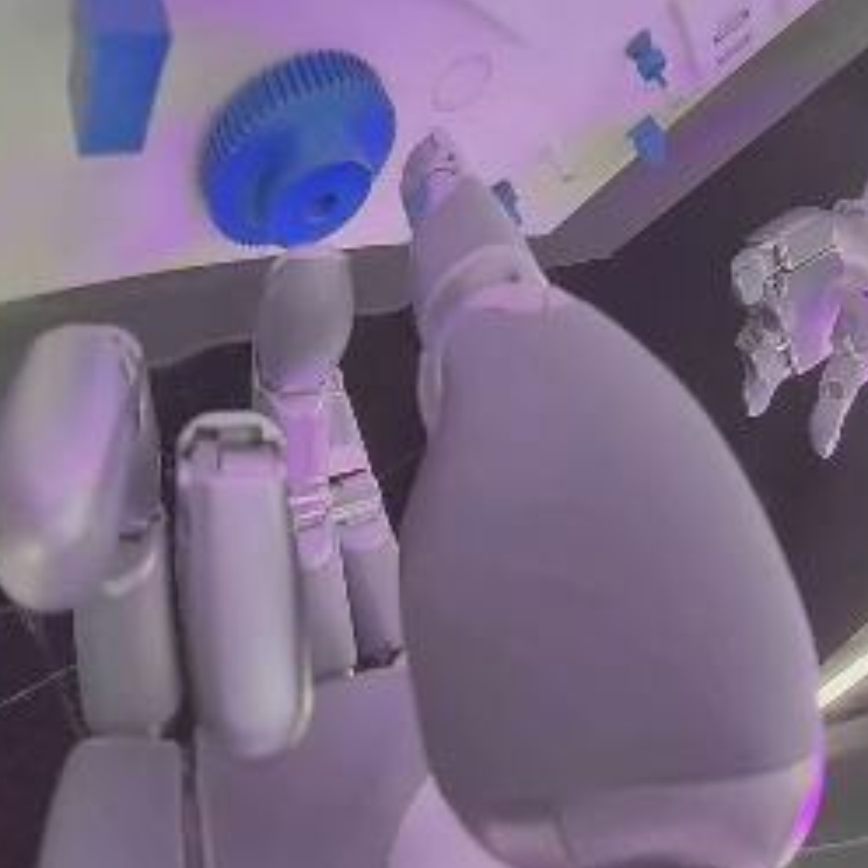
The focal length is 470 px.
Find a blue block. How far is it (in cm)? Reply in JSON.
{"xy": [120, 26], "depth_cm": 5.1}
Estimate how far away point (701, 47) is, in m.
0.21
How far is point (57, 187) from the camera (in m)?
0.09
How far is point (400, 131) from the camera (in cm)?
15.8
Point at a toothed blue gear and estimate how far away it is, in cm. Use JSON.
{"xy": [295, 155], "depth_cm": 11.1}
